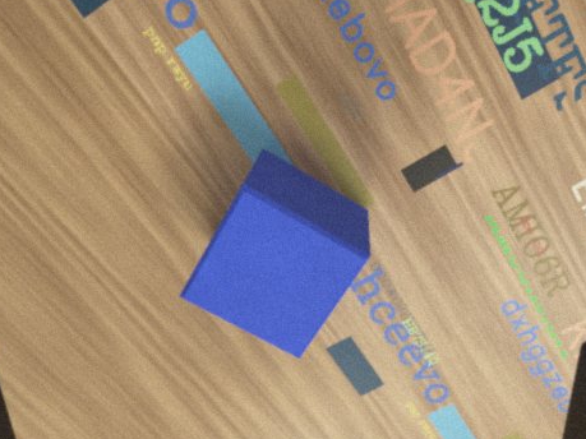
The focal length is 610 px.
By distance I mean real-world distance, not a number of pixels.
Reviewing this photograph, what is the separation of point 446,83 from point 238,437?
0.500 ft

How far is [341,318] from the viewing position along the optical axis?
212mm

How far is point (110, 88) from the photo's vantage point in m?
0.19

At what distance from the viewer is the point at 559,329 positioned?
20.6cm

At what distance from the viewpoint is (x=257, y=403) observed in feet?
0.75

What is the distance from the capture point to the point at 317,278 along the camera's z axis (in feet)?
0.54

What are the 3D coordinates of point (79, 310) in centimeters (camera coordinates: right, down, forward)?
(-7.5, 3.3, 22.2)

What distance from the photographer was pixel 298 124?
18.9 centimetres

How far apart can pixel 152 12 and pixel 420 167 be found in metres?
0.09

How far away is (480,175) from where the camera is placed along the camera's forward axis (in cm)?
18.9

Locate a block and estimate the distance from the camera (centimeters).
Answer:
[281, 255], 16.3 centimeters

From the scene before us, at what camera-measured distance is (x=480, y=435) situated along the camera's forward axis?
225 millimetres

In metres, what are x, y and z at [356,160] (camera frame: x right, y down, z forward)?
(0.020, -0.019, 0.192)

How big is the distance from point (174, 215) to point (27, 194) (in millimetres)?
48
